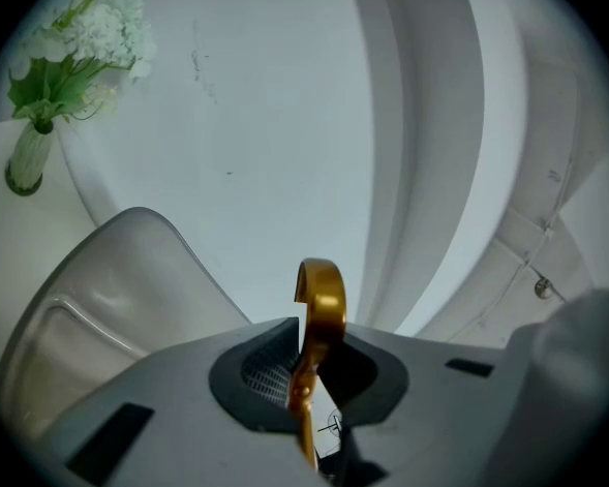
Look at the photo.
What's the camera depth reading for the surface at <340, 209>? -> About 346 millimetres
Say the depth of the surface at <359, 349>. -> About 64 millimetres
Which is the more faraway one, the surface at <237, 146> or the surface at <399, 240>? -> The surface at <399, 240>
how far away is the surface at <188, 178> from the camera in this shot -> About 203 millimetres
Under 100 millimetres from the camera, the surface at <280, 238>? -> No
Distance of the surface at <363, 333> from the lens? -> About 79 millimetres
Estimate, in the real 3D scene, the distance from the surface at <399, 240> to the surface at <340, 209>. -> About 313 millimetres
